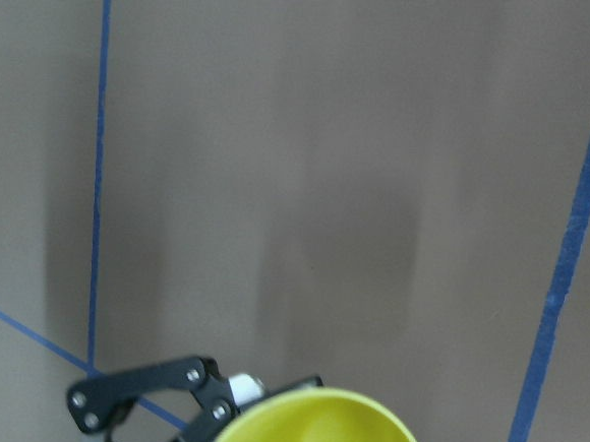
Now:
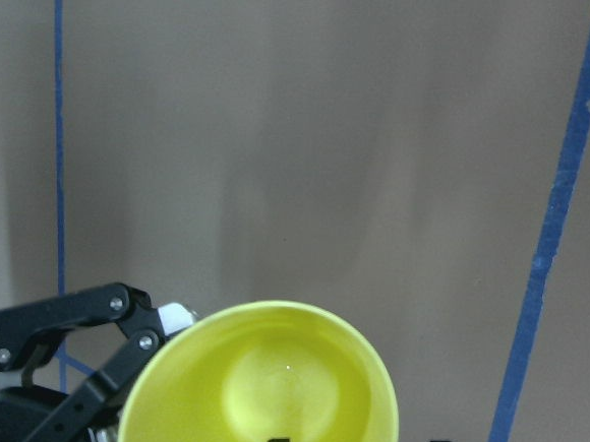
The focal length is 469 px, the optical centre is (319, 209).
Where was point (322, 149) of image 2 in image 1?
[351, 186]
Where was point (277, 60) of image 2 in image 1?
[310, 103]
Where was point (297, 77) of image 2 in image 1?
[329, 119]
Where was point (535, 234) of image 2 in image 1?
[549, 273]
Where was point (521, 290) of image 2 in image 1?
[535, 324]
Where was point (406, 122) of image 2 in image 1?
[430, 165]
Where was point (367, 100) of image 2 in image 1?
[394, 143]
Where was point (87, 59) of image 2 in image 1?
[130, 92]
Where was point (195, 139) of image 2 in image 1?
[230, 171]
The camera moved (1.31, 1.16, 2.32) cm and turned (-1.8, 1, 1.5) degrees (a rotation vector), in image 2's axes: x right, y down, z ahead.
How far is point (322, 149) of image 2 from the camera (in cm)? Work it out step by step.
Same point in image 1: (351, 186)
Lens distortion: small
Without the rotation = (351, 186) rotated by (1.8, -1, -1.5) degrees = (342, 171)
Parallax in y = 171 - 149 = 22 px
Pixels from centre = 171 - 209 = -38 px
Depth = (focal length * move down - pixels from centre * move ahead) / parallax = (469 * 1.16 - (-38) * 2.32) / 22 = (544.04 - (-88.16)) / 22 = 632.2 / 22 = 28.7 cm
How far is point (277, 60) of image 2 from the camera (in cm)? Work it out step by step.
Same point in image 1: (310, 103)
Lens distortion: small
Without the rotation = (310, 103) rotated by (1.8, -1, -1.5) degrees = (299, 88)
Parallax in y = 88 - 60 = 28 px
Pixels from centre = 88 - 209 = -121 px
Depth = (focal length * move down - pixels from centre * move ahead) / parallax = (469 * 1.16 - (-121) * 2.32) / 28 = (544.04 - (-280.72)) / 28 = 824.76 / 28 = 29.5 cm
